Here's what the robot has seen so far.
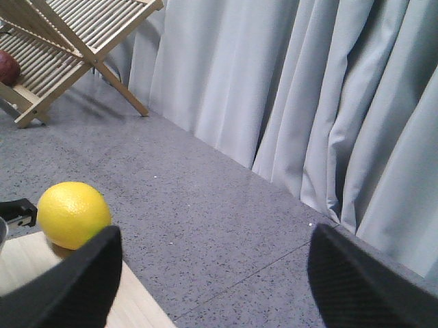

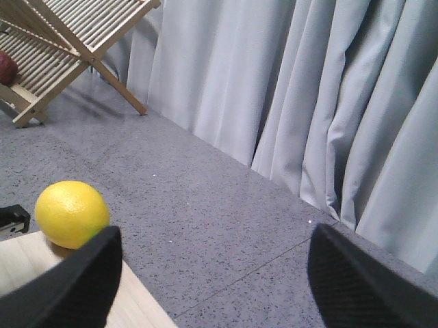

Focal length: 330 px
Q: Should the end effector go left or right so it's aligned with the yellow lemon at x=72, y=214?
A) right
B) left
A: B)
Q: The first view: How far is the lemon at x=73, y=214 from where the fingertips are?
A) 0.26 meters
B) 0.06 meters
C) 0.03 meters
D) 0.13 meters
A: A)
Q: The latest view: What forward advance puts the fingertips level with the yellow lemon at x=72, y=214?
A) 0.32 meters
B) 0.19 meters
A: B)
